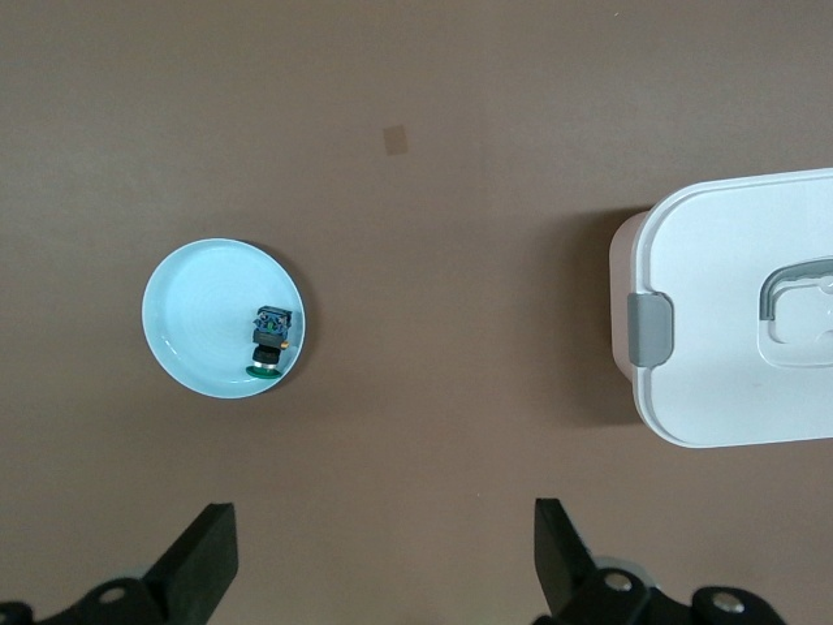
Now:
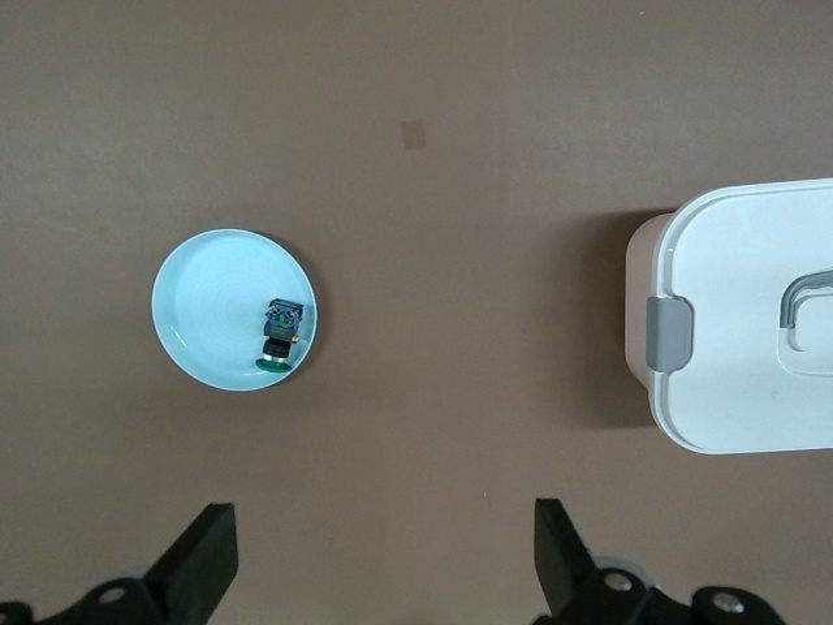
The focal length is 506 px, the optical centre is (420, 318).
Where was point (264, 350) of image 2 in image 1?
[254, 358]
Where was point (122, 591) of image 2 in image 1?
on the gripper
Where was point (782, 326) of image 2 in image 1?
[762, 318]
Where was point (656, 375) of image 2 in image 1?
[639, 371]
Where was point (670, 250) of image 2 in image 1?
[648, 246]
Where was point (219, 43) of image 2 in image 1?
[201, 56]
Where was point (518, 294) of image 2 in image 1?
[504, 295]
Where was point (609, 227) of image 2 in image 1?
[592, 225]
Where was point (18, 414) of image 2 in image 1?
[14, 428]
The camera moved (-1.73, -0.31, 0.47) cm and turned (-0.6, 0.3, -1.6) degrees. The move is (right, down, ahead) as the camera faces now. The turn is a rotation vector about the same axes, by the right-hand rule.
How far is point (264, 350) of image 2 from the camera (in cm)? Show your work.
Match in image 1: (254, 358)
Lens distortion: small
Corrected for the turn = (254, 358) rotated by (0.6, -0.3, 1.6) degrees = (250, 348)
Disparity in x = 250 − 264 = -14 px
Pixels from centre = 250 − 420 = -170 px
Depth = (focal length × move right − pixels from centre × move ahead) ÷ disparity = (506 × (-1.73) − (-170) × 0.47) ÷ (-14) = (-875.38 − (-79.9)) ÷ (-14) = -795.48 ÷ (-14) = 56.8 cm
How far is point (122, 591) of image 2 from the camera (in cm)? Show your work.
Match in image 1: it moves with the camera, so can't triangulate
Estimated depth ≈ 10.3 cm
